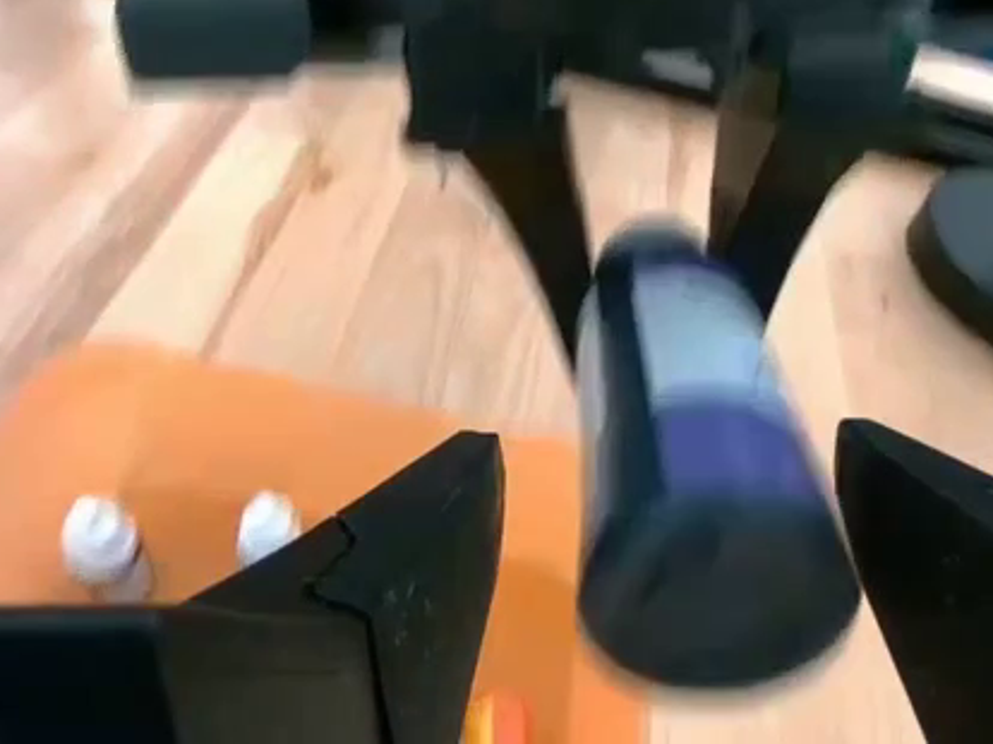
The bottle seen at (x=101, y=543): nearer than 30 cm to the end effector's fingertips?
Yes
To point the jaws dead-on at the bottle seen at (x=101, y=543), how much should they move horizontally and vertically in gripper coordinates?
Left by 15.4 cm, then down by 8.4 cm
